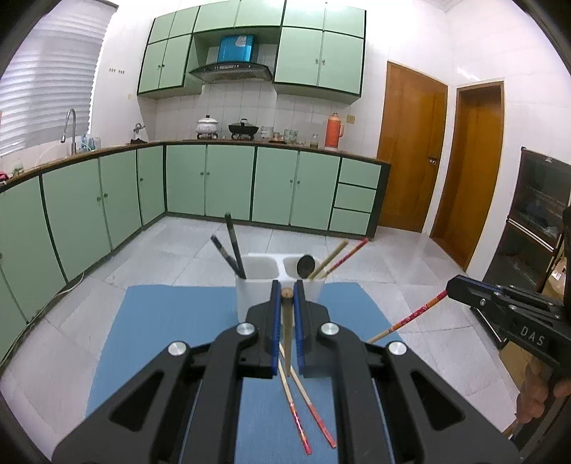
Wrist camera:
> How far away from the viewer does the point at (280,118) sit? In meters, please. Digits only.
2.161
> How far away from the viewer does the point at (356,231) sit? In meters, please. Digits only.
2.053
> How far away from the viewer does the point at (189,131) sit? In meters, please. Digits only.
2.239
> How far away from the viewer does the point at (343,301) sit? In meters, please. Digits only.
0.484
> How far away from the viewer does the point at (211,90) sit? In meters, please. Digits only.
2.037
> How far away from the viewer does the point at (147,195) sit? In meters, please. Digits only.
1.705
